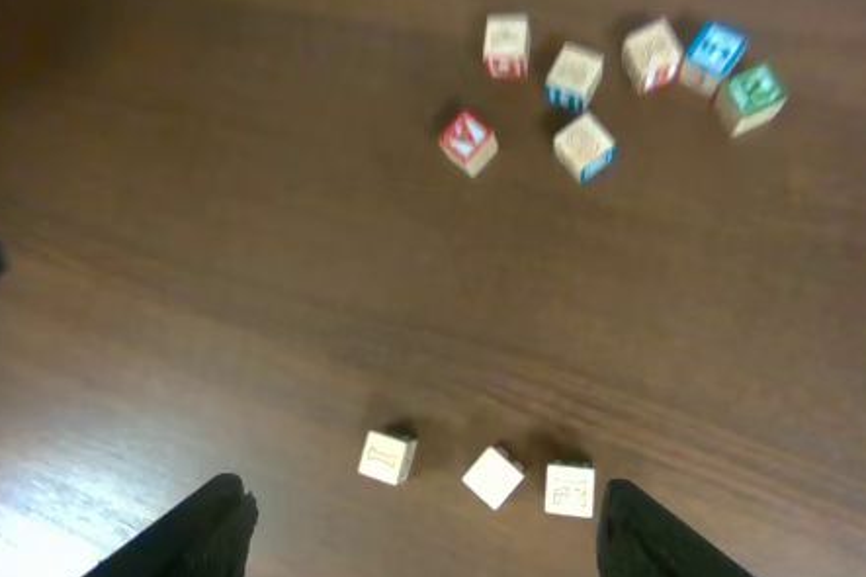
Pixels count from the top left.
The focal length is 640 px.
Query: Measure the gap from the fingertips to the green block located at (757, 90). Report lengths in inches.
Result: 16.7 inches
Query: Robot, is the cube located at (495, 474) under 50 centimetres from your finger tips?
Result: Yep
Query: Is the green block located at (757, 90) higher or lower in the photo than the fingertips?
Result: Higher
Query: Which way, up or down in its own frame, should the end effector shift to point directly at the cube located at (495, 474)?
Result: Down
